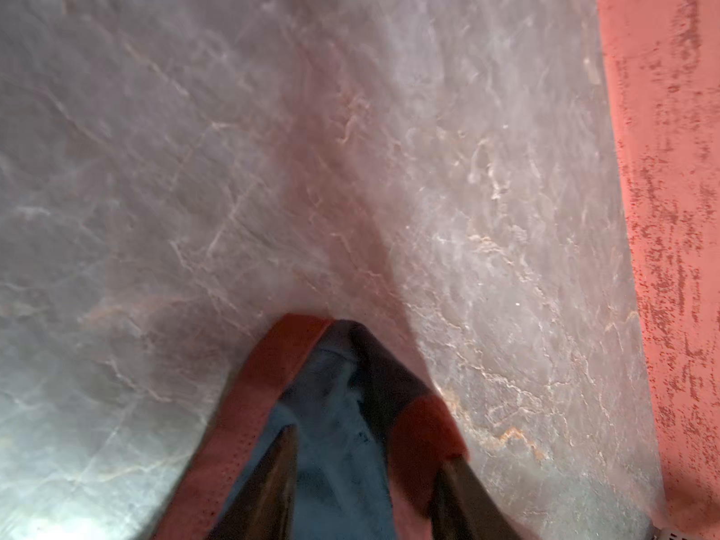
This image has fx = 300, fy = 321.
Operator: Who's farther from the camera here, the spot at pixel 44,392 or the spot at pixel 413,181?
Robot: spot at pixel 413,181
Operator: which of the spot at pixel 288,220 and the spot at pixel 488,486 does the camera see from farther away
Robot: spot at pixel 488,486
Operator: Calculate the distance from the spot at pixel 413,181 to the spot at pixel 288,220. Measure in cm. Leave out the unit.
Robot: 6.9
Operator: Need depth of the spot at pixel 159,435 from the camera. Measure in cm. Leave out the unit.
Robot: 9.8
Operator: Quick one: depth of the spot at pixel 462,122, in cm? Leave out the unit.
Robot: 16.9
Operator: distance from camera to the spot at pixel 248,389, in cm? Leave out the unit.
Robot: 11.1
